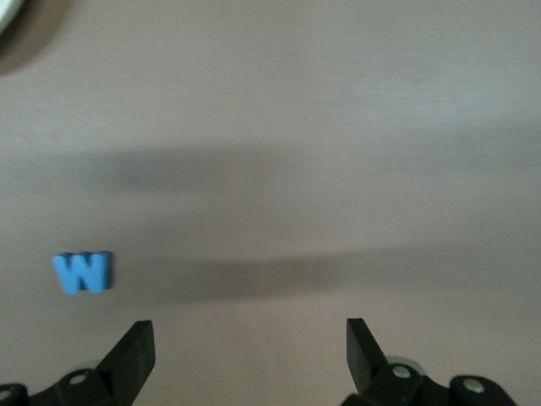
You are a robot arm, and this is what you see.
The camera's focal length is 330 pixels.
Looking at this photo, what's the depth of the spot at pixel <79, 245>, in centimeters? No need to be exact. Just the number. 25
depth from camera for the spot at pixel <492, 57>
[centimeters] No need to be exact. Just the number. 21
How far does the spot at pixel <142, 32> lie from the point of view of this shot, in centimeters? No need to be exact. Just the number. 22
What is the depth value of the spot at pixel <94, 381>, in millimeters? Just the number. 102
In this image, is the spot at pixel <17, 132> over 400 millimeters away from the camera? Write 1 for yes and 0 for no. 0
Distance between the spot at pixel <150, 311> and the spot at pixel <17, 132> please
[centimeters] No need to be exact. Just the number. 16
